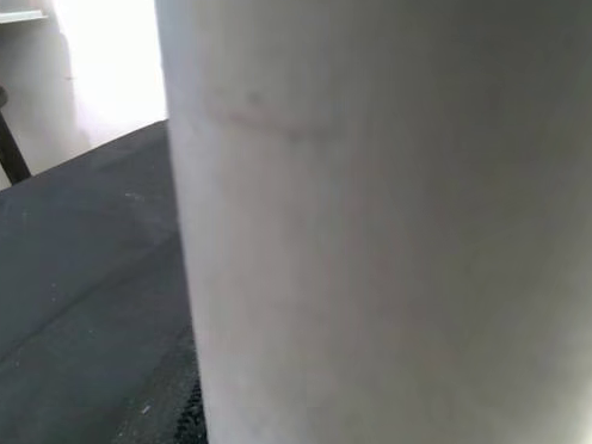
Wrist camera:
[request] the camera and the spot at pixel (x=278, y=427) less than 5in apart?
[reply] yes
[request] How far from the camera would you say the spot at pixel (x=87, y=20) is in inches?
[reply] 30.6
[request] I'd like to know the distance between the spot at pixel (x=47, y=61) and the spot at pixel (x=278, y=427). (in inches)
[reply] 36.2
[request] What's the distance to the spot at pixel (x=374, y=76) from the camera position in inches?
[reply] 1.8
